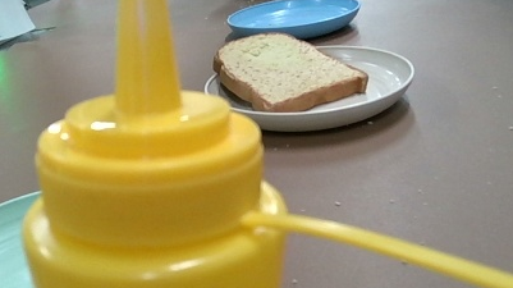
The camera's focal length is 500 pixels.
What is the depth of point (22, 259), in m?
0.309
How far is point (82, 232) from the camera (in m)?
0.079
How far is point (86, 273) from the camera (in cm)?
7.8
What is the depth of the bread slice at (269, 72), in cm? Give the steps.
True size: about 14.3 cm
Edge pixels: (216, 72), (363, 72)
Size in pixels = 363 - 216 = 147 px
Depth = focal length * true size / size in pixels = 500 * 14.3 / 147 = 48.6 cm
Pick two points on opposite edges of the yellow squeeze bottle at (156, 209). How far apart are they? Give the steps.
True size: about 4.5 cm
Edge pixels: (31, 209), (284, 209)
Size in pixels = 284 - 31 = 253 px
